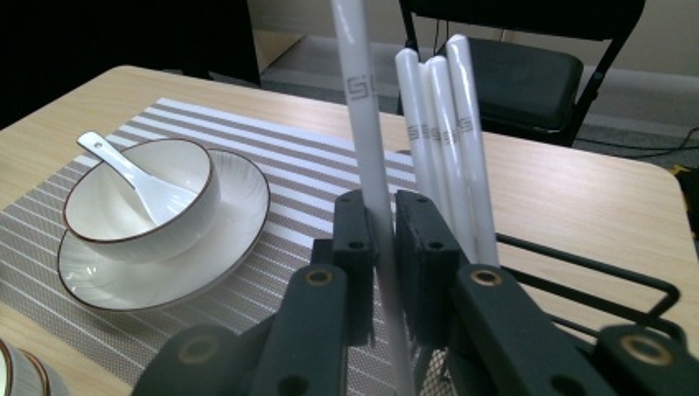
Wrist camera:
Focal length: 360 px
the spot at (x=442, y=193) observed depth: 137 mm
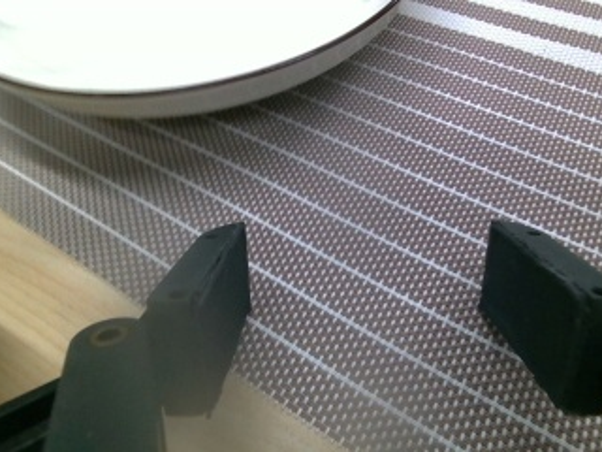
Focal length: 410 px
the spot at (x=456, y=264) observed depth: 110 mm
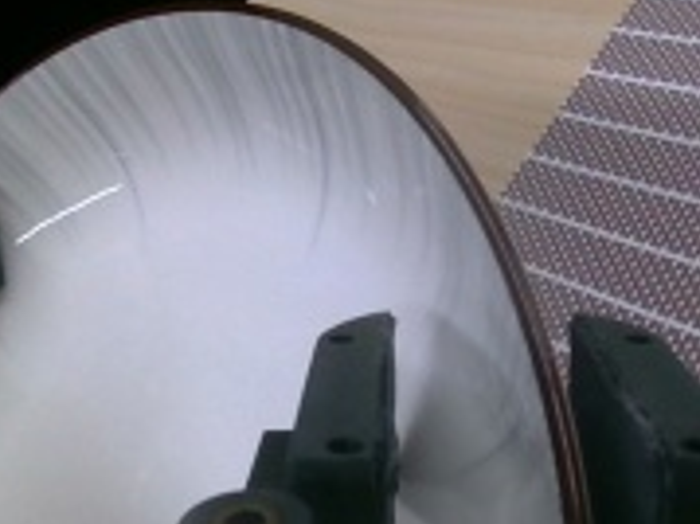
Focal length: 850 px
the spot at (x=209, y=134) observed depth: 151 mm
